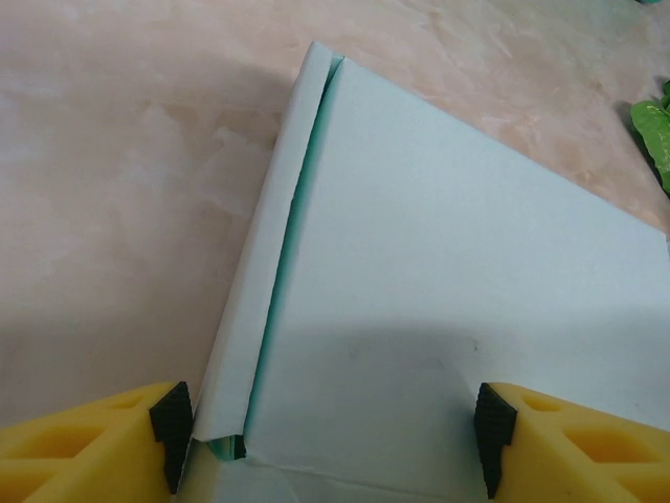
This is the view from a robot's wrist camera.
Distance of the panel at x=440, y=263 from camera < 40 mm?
No
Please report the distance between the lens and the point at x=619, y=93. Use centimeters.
27.8 cm
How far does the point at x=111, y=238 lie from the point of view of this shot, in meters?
0.112 m
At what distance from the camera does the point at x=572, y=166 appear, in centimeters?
22.2 cm
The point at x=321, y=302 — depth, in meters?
0.086 m
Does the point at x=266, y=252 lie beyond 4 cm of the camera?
Yes
